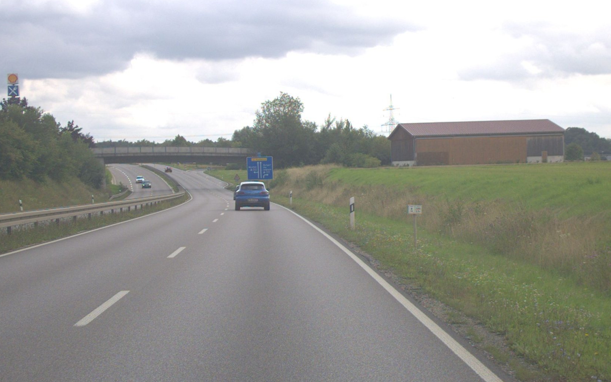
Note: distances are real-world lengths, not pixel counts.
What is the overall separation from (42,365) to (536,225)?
20.5m

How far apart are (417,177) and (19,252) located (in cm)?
4827

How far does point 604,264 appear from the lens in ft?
72.9

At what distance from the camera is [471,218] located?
126 feet

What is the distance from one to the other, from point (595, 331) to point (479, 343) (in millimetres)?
1971

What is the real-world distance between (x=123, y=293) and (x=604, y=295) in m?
7.12

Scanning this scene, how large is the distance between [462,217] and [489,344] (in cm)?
2679

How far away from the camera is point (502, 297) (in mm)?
16609

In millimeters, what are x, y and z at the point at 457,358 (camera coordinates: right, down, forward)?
(1301, 1421, 10877)

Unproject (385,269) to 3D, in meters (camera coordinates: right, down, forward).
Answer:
(1.36, 1.33, 21.64)

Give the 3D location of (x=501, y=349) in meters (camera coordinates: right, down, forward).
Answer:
(1.78, 1.43, 11.56)

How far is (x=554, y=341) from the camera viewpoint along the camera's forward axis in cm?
1158

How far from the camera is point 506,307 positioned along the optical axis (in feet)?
49.4

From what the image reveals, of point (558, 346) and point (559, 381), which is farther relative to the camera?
point (558, 346)

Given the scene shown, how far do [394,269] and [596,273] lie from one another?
3.40 meters

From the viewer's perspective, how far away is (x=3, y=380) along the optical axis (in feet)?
31.4

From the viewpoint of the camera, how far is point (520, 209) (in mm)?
36543

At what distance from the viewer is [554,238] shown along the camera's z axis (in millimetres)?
27852

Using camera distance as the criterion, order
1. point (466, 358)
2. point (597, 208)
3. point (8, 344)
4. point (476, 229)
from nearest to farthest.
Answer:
point (466, 358) < point (8, 344) < point (597, 208) < point (476, 229)

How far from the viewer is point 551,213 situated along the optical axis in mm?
31515

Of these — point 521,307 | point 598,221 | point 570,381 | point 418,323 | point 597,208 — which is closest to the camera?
point 570,381

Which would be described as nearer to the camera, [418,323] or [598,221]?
[418,323]

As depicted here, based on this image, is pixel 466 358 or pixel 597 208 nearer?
pixel 466 358
